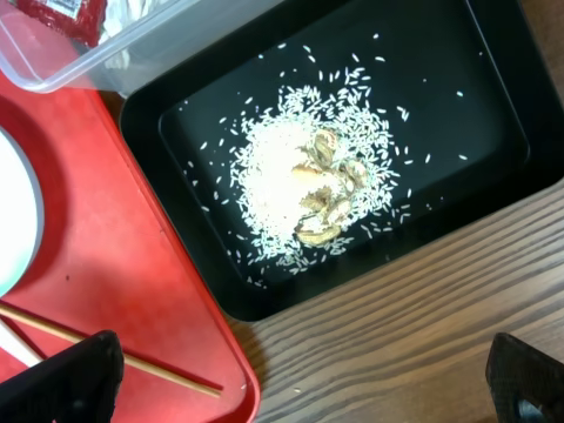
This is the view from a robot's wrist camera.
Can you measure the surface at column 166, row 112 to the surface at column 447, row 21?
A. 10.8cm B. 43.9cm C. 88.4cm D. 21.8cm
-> D.
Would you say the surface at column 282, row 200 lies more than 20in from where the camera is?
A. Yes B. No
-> B.
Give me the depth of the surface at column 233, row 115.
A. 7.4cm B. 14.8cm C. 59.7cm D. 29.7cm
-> D.
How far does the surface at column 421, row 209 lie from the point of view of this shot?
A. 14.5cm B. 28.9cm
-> B.
